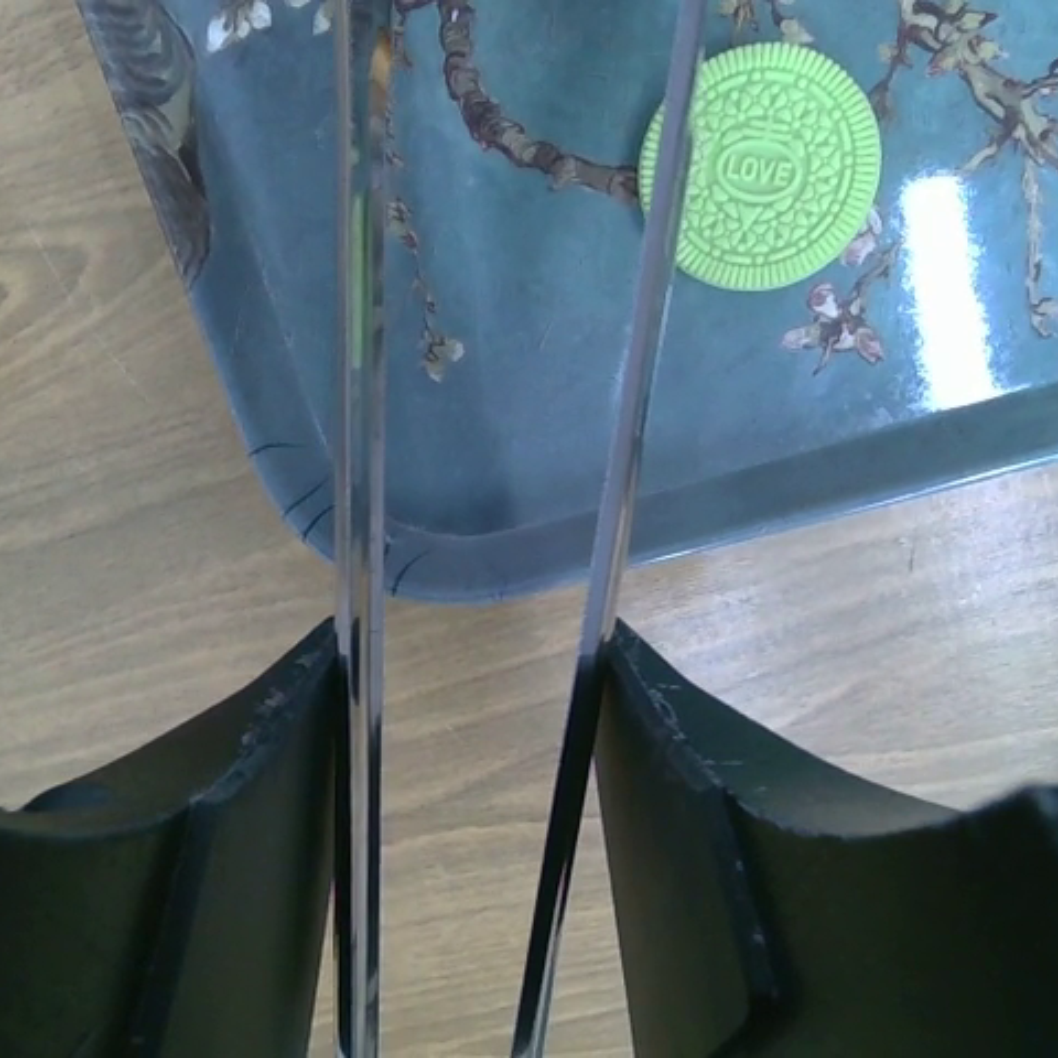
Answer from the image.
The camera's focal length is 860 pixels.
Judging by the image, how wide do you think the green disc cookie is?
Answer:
3.5 centimetres.
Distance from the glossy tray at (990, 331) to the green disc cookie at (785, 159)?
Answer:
5.6 centimetres.
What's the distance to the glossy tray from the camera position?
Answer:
17.3 centimetres.
